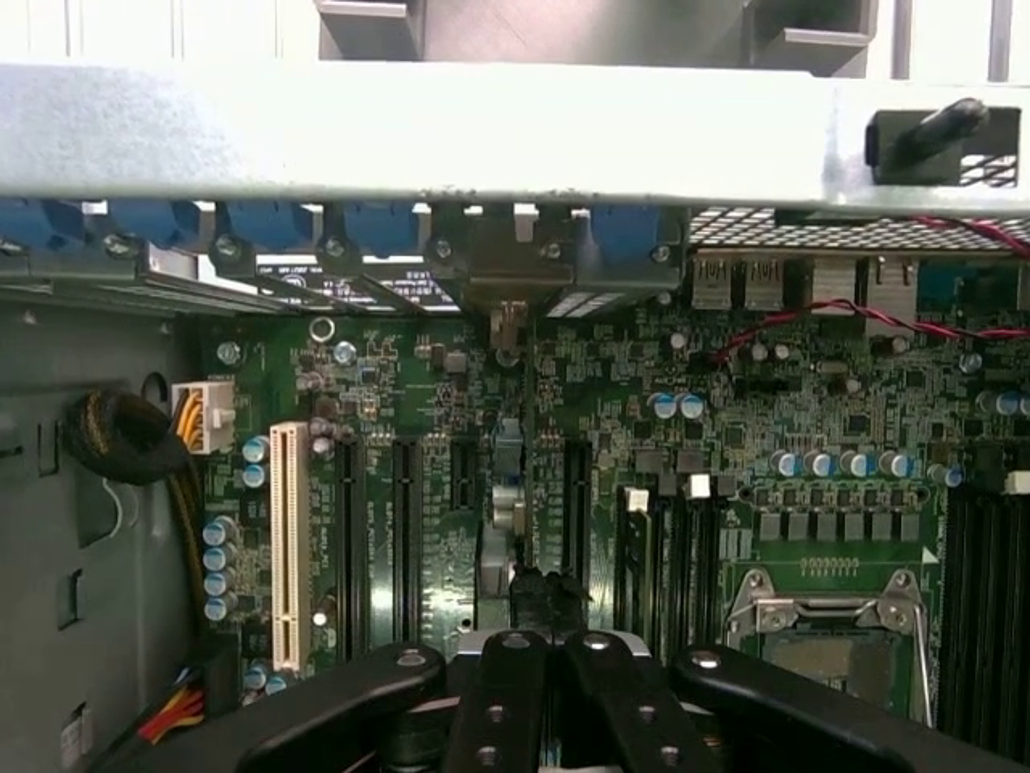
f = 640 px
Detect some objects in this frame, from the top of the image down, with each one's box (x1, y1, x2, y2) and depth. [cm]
1. blue plastic clip: [0, 200, 85, 251], 10.6 cm
2. blue plastic clip: [108, 200, 201, 250], 10.8 cm
3. blue plastic clip: [343, 201, 420, 258], 10.9 cm
4. blue plastic clip: [225, 201, 314, 251], 10.7 cm
5. blue plastic clip: [591, 205, 660, 262], 11.0 cm
6. green motherboard: [203, 303, 1027, 718], 23.2 cm
7. white power connector: [171, 380, 235, 456], 21.0 cm
8. black cable bundle: [63, 390, 204, 631], 17.0 cm
9. blue silver capacitor: [679, 393, 705, 420], 22.3 cm
10. beige expansion slot: [270, 422, 311, 673], 22.1 cm
11. black memory slot: [393, 438, 422, 641], 22.9 cm
12. black memory slot: [335, 438, 370, 662], 23.2 cm
13. black memory slot: [451, 438, 480, 511], 22.9 cm
14. black memory slot: [562, 440, 592, 588], 22.8 cm
15. blue silver capacitor: [840, 451, 871, 478], 22.7 cm
16. black memory slot: [666, 493, 694, 652], 23.0 cm
17. black memory slot: [692, 501, 719, 644], 22.9 cm
18. blue silver capacitor: [201, 515, 238, 546], 22.4 cm
19. blue silver capacitor: [201, 543, 237, 572], 22.4 cm
20. blue silver capacitor: [203, 568, 235, 596], 22.4 cm

